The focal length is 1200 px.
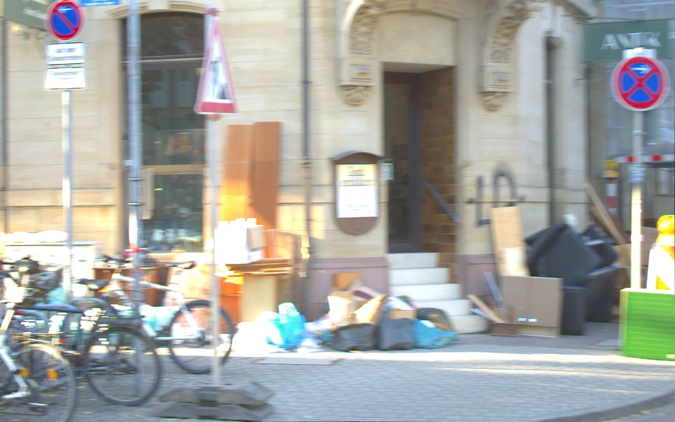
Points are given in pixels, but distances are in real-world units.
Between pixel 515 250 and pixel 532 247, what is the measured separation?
23cm

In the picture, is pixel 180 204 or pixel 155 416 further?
pixel 180 204

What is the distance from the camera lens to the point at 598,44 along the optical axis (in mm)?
18131

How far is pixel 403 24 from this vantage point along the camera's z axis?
14.6 metres

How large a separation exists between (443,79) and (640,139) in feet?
28.9

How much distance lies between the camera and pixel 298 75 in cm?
1402

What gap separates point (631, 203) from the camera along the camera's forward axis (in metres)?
22.6

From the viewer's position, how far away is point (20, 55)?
48.8 ft

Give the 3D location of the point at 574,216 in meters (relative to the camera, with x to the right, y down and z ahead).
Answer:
(3.49, 0.14, 17.54)

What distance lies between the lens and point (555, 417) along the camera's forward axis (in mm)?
8950

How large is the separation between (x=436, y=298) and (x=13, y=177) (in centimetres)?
545

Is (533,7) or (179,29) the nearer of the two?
(533,7)

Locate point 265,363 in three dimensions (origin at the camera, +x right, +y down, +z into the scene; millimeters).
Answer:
(-699, 1547, 11998)

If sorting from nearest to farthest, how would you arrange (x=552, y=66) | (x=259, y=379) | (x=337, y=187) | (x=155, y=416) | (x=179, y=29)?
(x=155, y=416), (x=259, y=379), (x=337, y=187), (x=552, y=66), (x=179, y=29)

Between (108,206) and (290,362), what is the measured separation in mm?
3817

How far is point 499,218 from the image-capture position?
15.0 metres

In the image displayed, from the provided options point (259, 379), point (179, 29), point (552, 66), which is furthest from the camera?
point (179, 29)

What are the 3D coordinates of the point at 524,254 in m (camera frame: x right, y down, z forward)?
(2.33, 0.59, 14.85)

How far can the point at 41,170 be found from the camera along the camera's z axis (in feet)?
48.6

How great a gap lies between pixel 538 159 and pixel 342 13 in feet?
11.0

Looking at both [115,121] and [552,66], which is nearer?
[115,121]

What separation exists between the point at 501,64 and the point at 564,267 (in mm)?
2601

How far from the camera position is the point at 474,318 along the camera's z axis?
14632 mm
